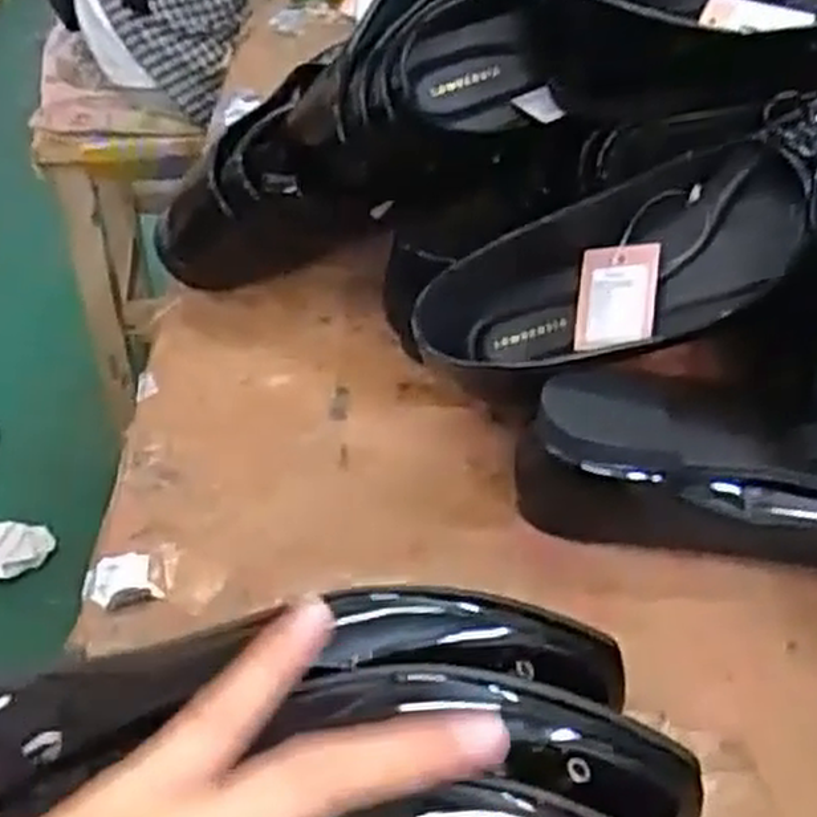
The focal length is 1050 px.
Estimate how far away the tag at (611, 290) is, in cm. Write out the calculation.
Endpoints: (617, 246), (617, 347)
Actual size ≈ 4.8 cm
Size in pixels = 347 - 246 = 101 px
Depth = focal length × actual size / size in pixels = 1050 × 4.8 / 101 = 49.9 cm
